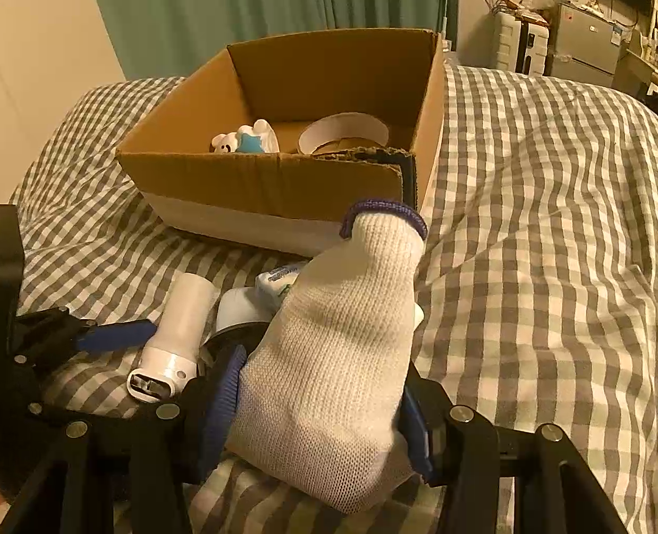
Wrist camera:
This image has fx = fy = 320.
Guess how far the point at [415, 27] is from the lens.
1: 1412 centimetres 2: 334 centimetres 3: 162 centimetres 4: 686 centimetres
3
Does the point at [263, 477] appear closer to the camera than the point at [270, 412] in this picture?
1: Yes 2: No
2
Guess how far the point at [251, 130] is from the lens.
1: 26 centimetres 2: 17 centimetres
1
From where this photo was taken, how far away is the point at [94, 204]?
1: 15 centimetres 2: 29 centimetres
2
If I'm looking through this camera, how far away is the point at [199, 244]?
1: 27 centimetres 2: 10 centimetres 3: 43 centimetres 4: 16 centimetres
1
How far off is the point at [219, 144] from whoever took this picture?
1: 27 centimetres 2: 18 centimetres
1
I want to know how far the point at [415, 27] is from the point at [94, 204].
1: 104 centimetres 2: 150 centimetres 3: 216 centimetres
3
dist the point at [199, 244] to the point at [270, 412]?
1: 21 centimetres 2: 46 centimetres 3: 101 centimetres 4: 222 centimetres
1
